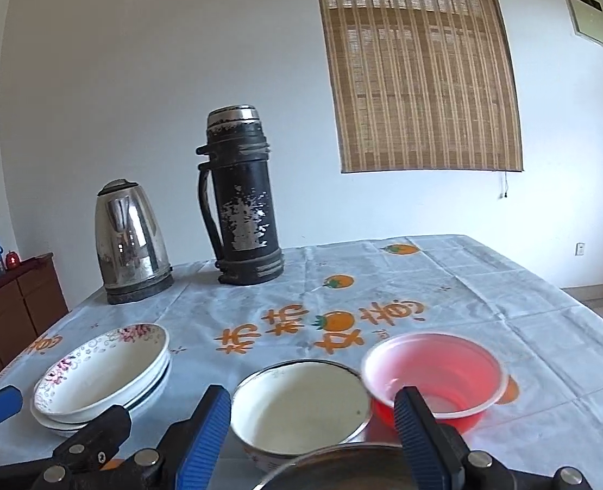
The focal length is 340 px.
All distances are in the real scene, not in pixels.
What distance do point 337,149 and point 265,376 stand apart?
5.626 ft

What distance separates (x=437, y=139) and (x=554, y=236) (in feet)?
3.57

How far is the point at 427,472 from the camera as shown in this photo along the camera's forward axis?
0.211 feet

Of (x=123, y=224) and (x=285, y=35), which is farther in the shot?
(x=285, y=35)

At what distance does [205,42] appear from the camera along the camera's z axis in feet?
5.50

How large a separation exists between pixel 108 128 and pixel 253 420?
2.17 metres

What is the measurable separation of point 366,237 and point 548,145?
144.2 cm

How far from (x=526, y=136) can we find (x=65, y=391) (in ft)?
7.92

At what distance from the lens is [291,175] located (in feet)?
6.12

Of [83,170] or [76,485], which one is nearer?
[76,485]

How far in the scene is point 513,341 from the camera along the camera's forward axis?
0.32 m

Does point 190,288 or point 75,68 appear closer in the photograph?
point 190,288

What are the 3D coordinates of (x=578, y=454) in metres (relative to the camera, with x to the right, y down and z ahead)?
(0.219, 0.150, 0.152)

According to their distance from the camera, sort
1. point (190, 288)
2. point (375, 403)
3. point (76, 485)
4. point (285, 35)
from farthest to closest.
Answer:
point (285, 35)
point (190, 288)
point (375, 403)
point (76, 485)

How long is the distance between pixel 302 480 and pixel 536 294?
1.541 feet

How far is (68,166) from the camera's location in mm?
1873

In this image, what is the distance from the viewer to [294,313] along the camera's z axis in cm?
47.2

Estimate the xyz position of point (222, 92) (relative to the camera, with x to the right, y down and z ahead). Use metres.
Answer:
(-0.449, -0.894, 1.752)

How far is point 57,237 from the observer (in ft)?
6.58

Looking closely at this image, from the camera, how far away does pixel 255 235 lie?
1.978ft

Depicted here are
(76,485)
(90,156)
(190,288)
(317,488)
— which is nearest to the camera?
(76,485)

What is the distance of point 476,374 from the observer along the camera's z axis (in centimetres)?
23.6

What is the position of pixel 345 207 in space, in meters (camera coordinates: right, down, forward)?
(0.248, -0.216, 1.900)
